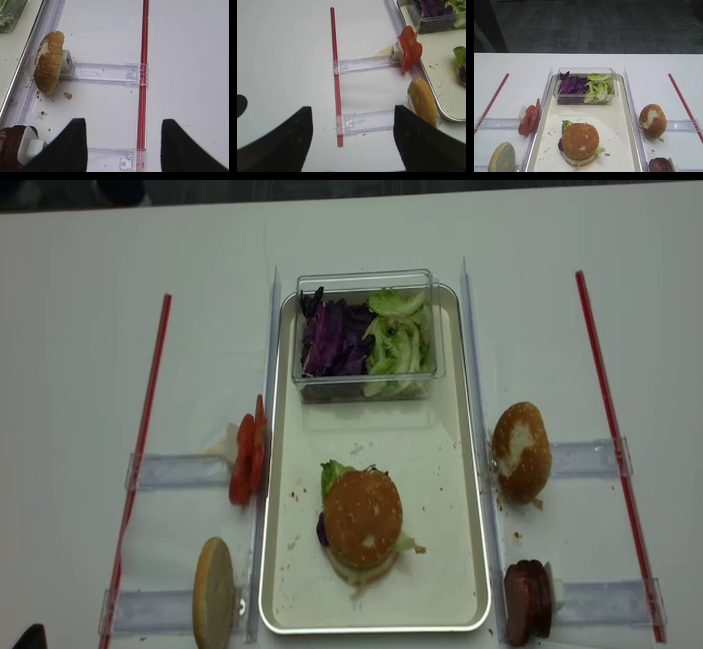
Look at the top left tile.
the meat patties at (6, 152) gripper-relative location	Left by 13 cm, down by 11 cm, forward by 13 cm
